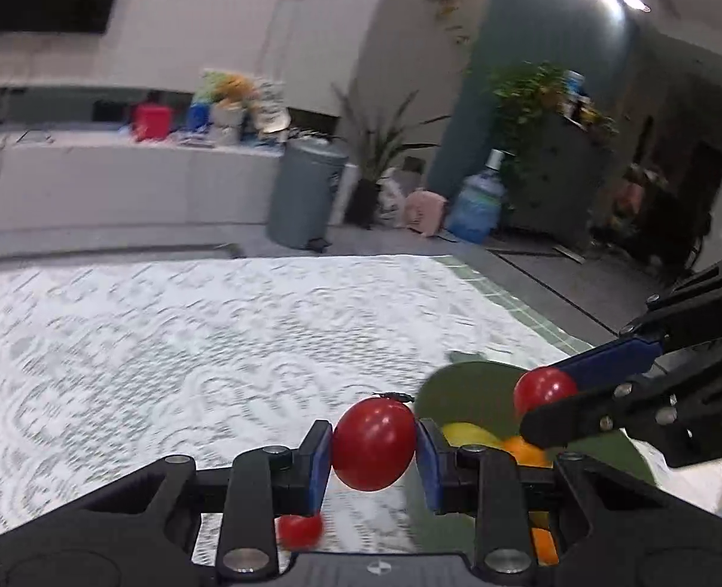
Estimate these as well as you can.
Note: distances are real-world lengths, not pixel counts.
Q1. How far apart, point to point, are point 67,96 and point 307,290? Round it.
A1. 158 cm.

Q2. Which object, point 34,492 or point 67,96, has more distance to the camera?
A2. Point 67,96.

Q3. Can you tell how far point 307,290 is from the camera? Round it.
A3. 54 cm.

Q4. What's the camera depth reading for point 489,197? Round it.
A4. 254 cm.

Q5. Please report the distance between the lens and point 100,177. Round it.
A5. 135 cm.

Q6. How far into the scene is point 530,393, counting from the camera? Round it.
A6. 17 cm.

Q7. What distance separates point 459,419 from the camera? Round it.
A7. 34 cm.

